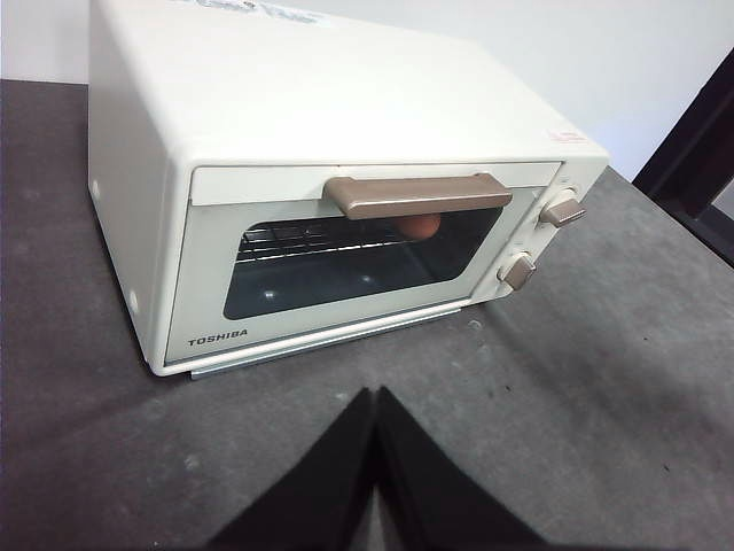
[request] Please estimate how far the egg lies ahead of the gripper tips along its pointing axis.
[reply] 26.8 centimeters.
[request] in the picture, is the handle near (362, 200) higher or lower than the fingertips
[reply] Higher.
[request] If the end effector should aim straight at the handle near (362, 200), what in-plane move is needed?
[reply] Left by 0.8 centimeters, up by 1.0 centimeters.
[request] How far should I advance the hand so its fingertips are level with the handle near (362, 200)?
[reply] 17.7 centimeters.
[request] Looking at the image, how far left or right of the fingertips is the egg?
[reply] Right by 3.3 centimeters.
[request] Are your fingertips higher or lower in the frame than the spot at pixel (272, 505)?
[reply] Higher.
